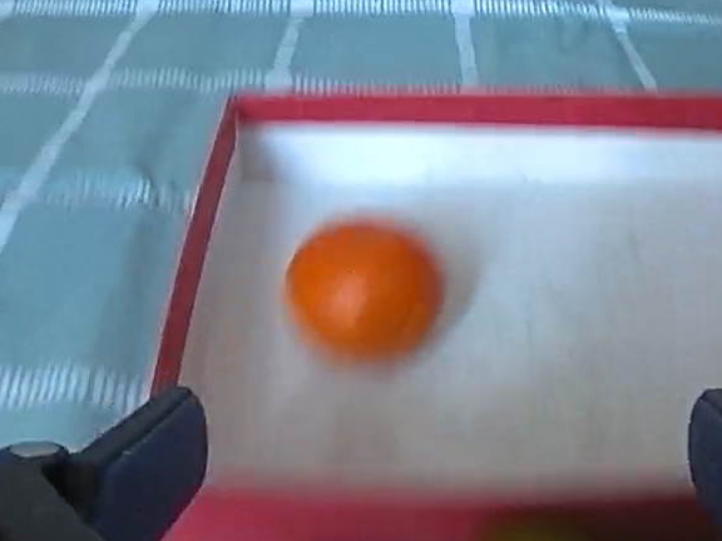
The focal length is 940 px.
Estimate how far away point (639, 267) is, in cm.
30.8
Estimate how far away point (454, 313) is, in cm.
28.3
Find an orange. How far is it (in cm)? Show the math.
Position in the image: (364, 289)
Edges: (282, 292), (446, 292)
Size in pixels = 446 - 282 = 164 px
Actual size ≈ 4.5 cm
Depth = focal length × actual size / size in pixels = 940 × 4.5 / 164 = 25.8 cm
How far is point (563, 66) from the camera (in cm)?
46.4
